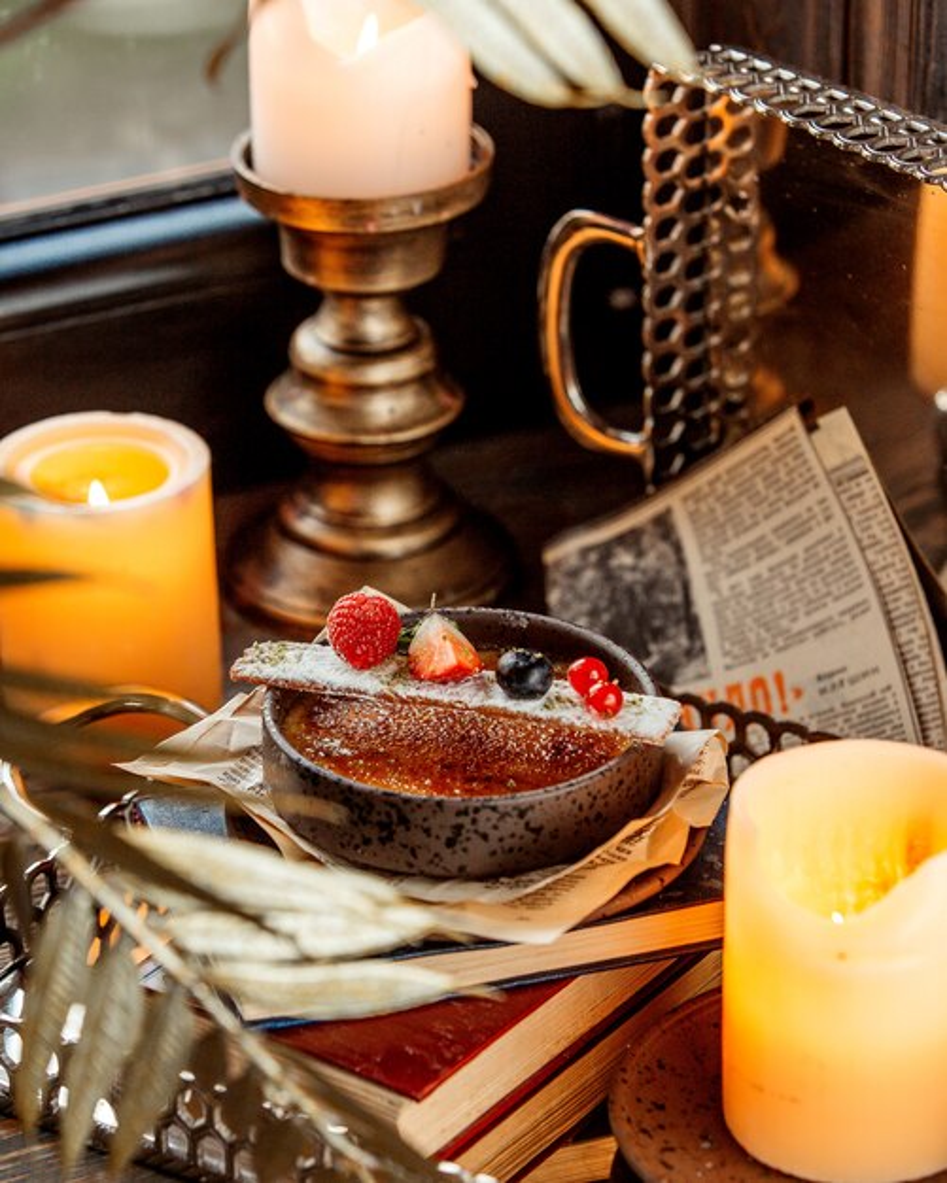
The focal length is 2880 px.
the ceramic speckled bowl est. width (m): 0.114
the red book cover camera distance (m): 0.851
est. distance the red book cover @ (420, 1036) to the brass candlestick holder @ (365, 414) (m): 0.424
